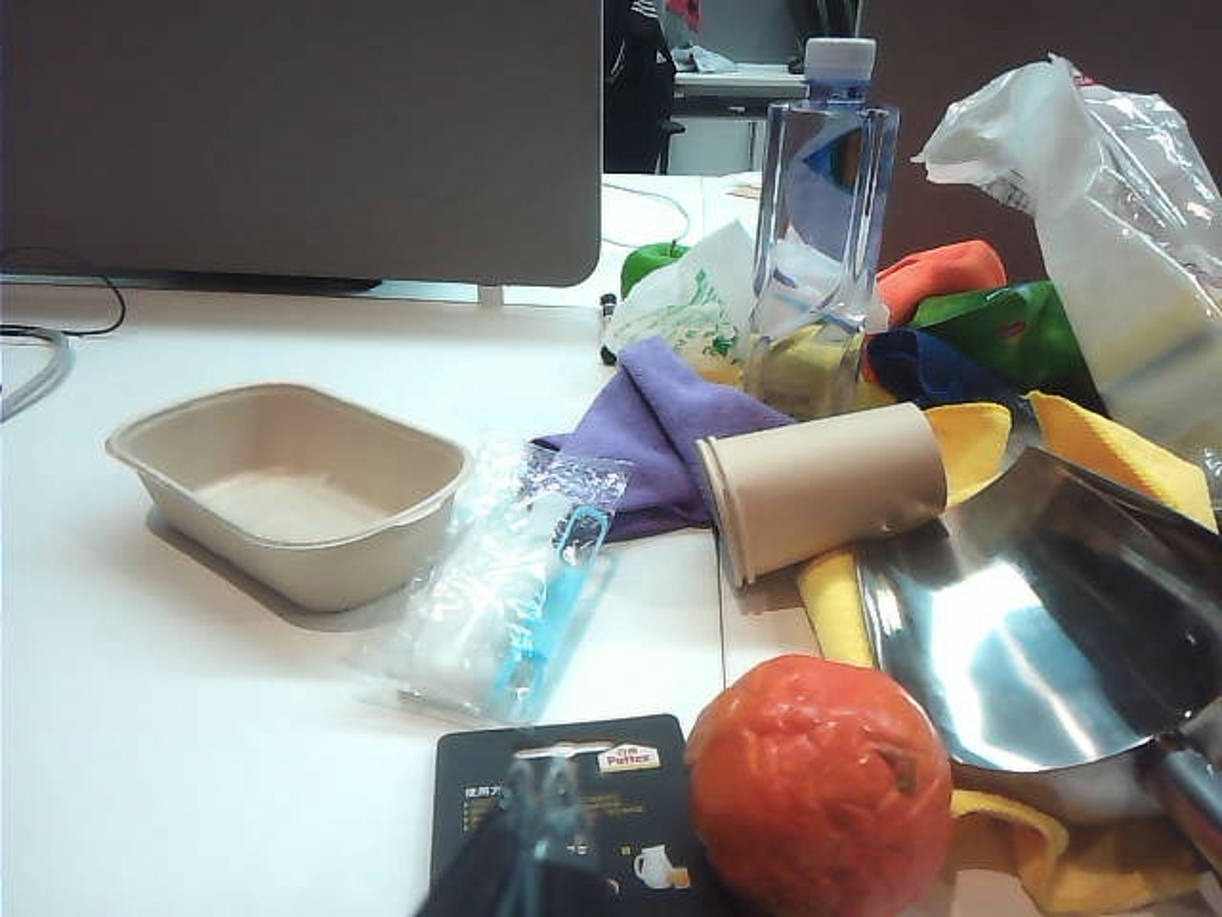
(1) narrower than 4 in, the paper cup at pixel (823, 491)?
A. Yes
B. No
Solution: A
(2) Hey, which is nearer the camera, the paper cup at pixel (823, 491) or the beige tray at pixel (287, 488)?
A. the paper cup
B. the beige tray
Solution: A
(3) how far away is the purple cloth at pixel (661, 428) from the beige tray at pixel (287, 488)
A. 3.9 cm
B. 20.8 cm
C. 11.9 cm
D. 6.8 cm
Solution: B
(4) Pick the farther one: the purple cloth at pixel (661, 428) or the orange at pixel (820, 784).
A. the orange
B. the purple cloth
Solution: B
